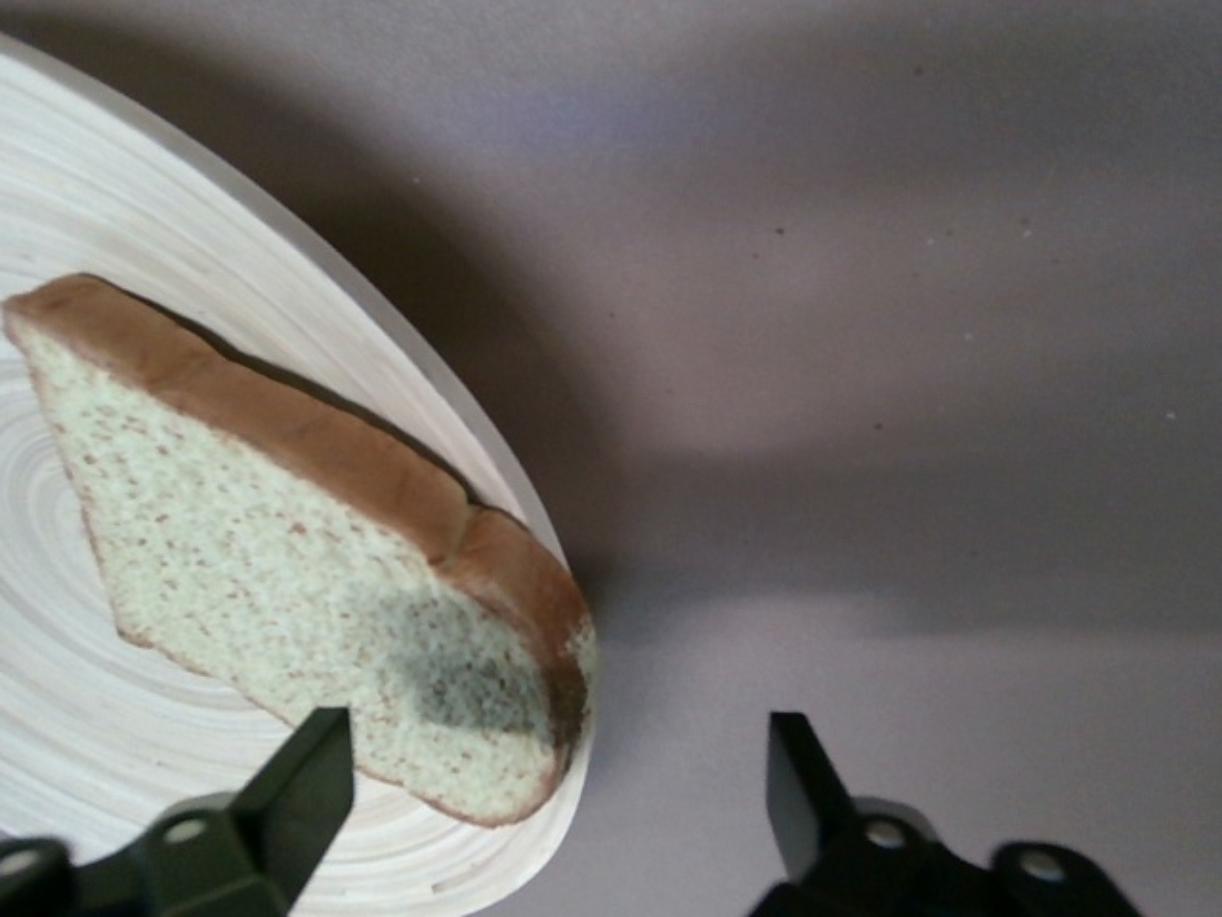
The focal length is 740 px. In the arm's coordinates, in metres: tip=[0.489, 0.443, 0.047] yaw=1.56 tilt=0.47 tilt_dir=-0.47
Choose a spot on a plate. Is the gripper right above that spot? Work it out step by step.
Plate: at (117, 734)
Going straight down, the gripper lands at: (566, 730)
Error right in the picture ≈ -0.183 m
Error up in the picture ≈ -0.085 m
Picture right, in the arm's axes = (cos(yaw), sin(yaw)) = (cos(1.56), sin(1.56)) = (0.011, 1.000)
Picture up, in the arm's axes = (-sin(yaw), cos(yaw)) = (-1.000, 0.011)
Move = error right × picture right + error up × picture up = -0.183 × (0.011, 1.000) + (-0.085) × (-1.000, 0.011) = (0.083, -0.184) m
New position = tip + move = (0.489, 0.443) + (0.083, -0.184) = (0.572, 0.259) m
Distance to move = √(0.083² + (-0.184)²) = 0.202 m
Lined up (within 0.02 m)? 0.202 ≥ 0.02, so no
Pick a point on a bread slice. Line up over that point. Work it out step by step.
Bread slice: at (281, 545)
Going straight down, the gripper lands at: (566, 730)
Error right in the picture ≈ -0.058 m
Error up in the picture ≈ 0.044 m
Picture right, in the arm's axes = (cos(yaw), sin(yaw)) = (cos(1.56), sin(1.56)) = (0.011, 1.000)
Picture up, in the arm's axes = (-sin(yaw), cos(yaw)) = (-1.000, 0.011)
Move = error right × picture right + error up × picture up = -0.058 × (0.011, 1.000) + 0.044 × (-1.000, 0.011) = (-0.045, -0.058) m
New position = tip + move = (0.489, 0.443) + (-0.045, -0.058) = (0.444, 0.385) m
Distance to move = √((-0.045)² + (-0.058)²) = 0.073 m
Lined up before moving (within 0.02 m)? 0.073 ≥ 0.02, so no
